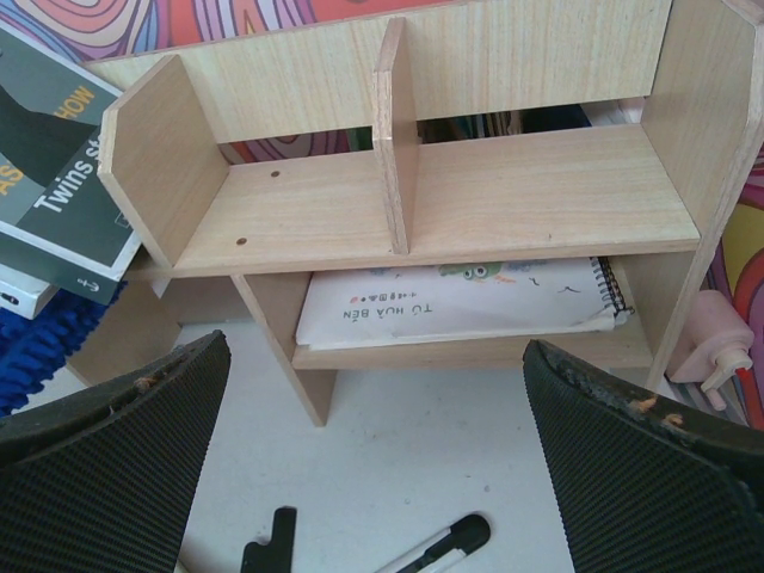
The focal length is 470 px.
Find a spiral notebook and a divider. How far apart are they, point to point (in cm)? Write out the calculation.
Spiral notebook: at (410, 305), depth ~ 44.2 cm
Divider: at (162, 170), depth ~ 35.7 cm
Gap in the image plane ~ 21.9 cm
Depth gap = 44.2 - 35.7 = 8.5 cm
Distance = sqrt(gap in the image plane**2 + depth gap**2) = sqrt(21.9**2 + 8.5**2) = 23.5 cm
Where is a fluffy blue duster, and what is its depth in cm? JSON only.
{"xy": [36, 346], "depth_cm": 35.8}
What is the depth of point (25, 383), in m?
0.355
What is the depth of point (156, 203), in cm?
34.8
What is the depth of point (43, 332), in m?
0.361
